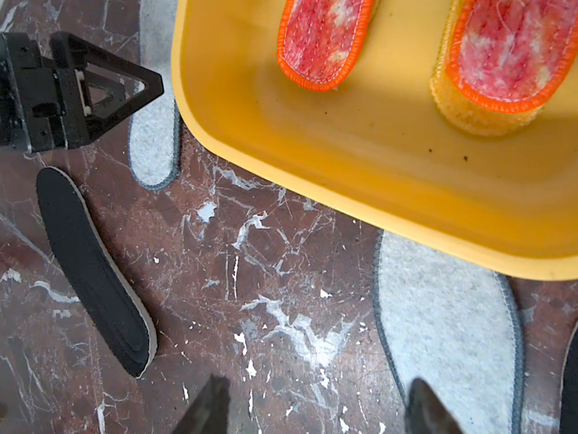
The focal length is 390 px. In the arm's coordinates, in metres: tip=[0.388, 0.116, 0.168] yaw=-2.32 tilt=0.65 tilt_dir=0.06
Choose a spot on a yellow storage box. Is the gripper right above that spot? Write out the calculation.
Yellow storage box: at (429, 238)
Where the gripper would land: (437, 259)
Gap right in the image ≈ 0.009 m (measured in the arm's xy plane; from this camera angle, the point appears left of the landing spot)
Gap up in the image ≈ 0.023 m
Image right, in the arm's axes = (cos(yaw), sin(yaw)) = (cos(-2.32), sin(-2.32)) = (-0.681, -0.732)
Image up, in the arm's axes = (-sin(yaw), cos(yaw)) = (0.732, -0.681)
Move = gap right * image right + gap up * image up = 0.009 * (-0.681, -0.732) + 0.023 * (0.732, -0.681) = (0.011, -0.022) m
New position = tip + move = (0.388, 0.116) + (0.011, -0.022) = (0.399, 0.094) m
Distance to move = sqrt(0.011^2 + (-0.022)^2) = 0.025 m
Lined up (within 0.02 m)? 0.025 >= 0.02, so no
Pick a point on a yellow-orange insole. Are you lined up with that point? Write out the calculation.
Yellow-orange insole: at (482, 120)
Where the gripper would land: (437, 259)
Gap right in the image ≈ 0.023 m
Gap up in the image ≈ 0.075 m
Image right, in the arm's axes = (cos(yaw), sin(yaw)) = (cos(-2.32), sin(-2.32)) = (-0.681, -0.732)
Image up, in the arm's axes = (-sin(yaw), cos(yaw)) = (0.732, -0.681)
Move = gap right * image right + gap up * image up = 0.023 * (-0.681, -0.732) + 0.075 * (0.732, -0.681) = (0.039, -0.068) m
New position = tip + move = (0.388, 0.116) + (0.039, -0.068) = (0.427, 0.048) m
Distance to move = sqrt(0.039^2 + (-0.068)^2) = 0.078 m
Lined up (within 0.02 m)? 0.078 >= 0.02, so no
